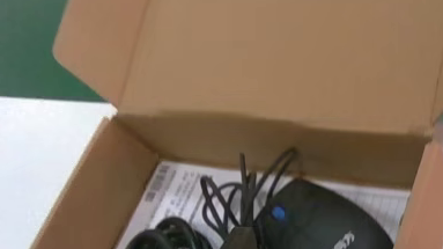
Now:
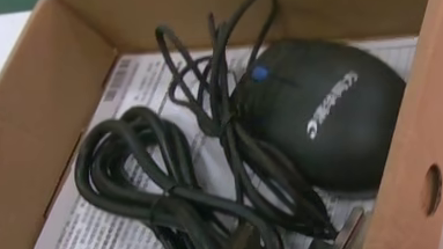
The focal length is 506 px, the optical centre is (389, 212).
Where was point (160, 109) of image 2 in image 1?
[191, 217]
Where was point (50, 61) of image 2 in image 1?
[105, 171]
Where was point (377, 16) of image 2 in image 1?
[375, 171]
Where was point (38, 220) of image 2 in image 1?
out of view
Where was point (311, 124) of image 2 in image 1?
out of view
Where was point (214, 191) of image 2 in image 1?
out of view
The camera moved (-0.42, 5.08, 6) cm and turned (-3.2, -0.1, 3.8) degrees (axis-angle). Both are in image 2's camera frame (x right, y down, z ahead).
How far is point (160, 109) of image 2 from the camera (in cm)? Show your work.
In image 1: (191, 217)
Lens distortion: small
Without the rotation = (191, 217) rotated by (3.2, 0.1, -3.8) degrees = (192, 202)
Disparity in y = 202 - 109 = 93 px
Pixels from centre = 202 - 212 = -10 px
Depth = (focal length · move down - pixels from centre · move ahead) / disparity = (506 · 5.08 - (-10) · 6) / 93 = (2570.48 - (-60)) / 93 = 2630.48 / 93 = 28.3 cm
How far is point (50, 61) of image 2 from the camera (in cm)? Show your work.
In image 1: (105, 171)
Lens distortion: too large to triangulate
Estimated depth ≈ 28.2 cm
